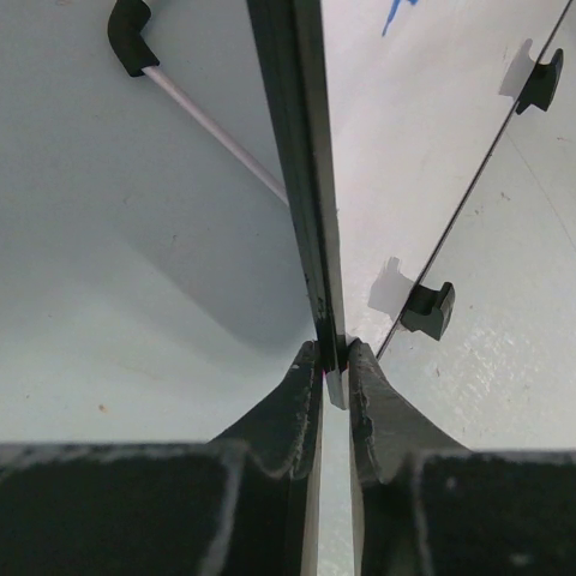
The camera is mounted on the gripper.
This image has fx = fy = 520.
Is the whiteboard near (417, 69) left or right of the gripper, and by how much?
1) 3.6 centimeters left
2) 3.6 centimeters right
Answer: 2) 3.6 centimeters right
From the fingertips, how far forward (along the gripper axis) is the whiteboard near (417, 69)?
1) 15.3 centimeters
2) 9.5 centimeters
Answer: 1) 15.3 centimeters
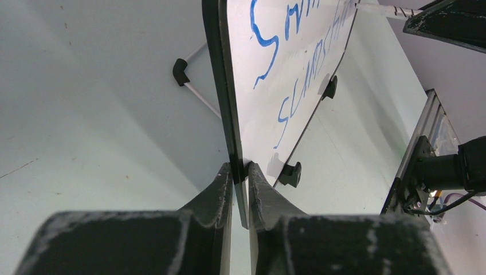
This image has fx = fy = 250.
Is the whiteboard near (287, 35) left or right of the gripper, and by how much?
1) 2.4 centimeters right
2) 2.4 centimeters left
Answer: 1) 2.4 centimeters right
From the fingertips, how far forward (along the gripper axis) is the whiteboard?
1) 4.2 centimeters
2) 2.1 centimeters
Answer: 1) 4.2 centimeters
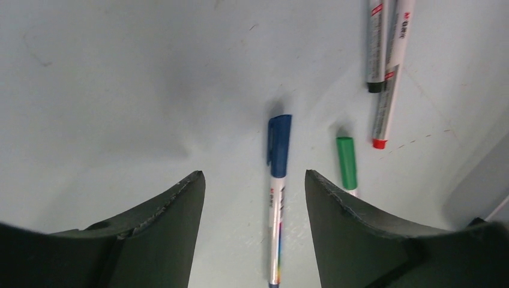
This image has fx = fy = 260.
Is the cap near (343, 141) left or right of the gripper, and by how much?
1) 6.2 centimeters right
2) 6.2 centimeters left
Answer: 1) 6.2 centimeters right
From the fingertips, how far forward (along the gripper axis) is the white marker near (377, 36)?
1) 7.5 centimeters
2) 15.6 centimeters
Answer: 1) 7.5 centimeters
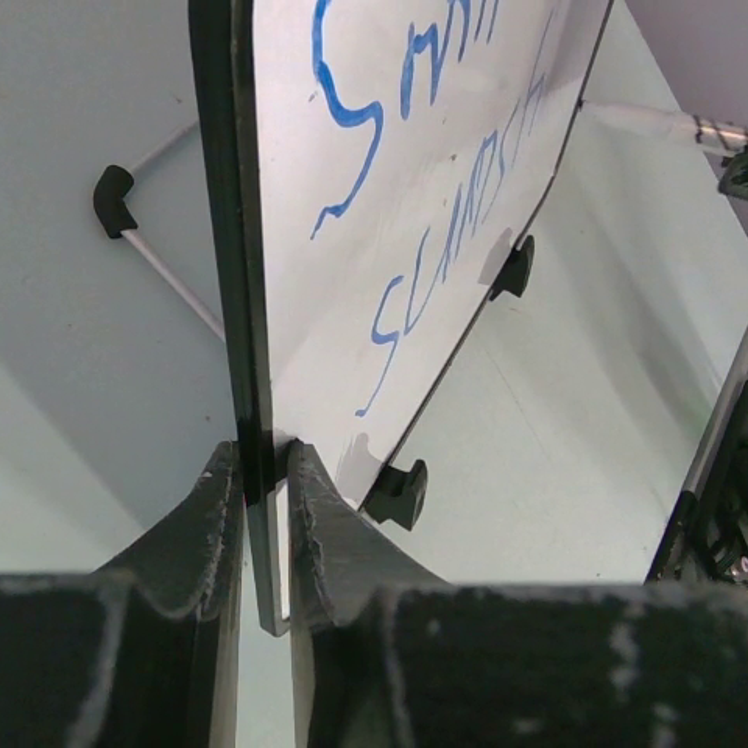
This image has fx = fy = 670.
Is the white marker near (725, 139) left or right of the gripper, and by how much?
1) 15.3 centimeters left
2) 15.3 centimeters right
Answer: 2) 15.3 centimeters right
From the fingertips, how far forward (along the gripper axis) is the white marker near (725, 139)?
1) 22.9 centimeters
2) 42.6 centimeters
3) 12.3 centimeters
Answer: 3) 12.3 centimeters
